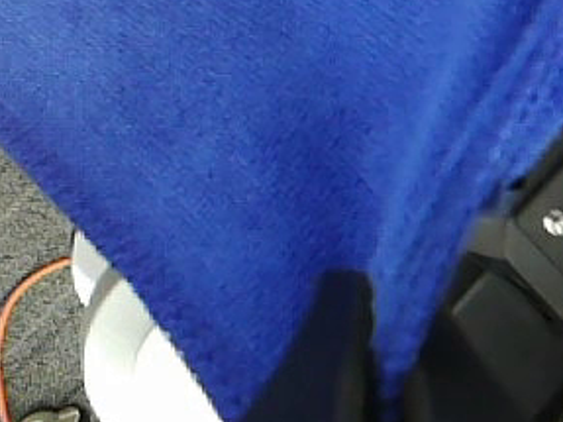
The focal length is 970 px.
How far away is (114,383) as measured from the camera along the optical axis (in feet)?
1.81

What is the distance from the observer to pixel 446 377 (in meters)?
0.09

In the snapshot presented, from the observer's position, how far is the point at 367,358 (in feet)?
0.32

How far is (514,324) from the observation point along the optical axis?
418mm

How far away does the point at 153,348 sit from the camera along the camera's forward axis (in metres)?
0.54

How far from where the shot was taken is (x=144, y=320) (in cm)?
54.1

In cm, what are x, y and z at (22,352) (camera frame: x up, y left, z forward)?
(-14.3, 26.6, 106.5)

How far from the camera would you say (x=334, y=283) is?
114mm

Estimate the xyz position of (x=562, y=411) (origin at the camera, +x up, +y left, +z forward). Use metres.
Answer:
(-0.086, -0.122, 0.427)

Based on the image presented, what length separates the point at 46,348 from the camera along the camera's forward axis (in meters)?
1.07

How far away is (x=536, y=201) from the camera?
0.33 meters
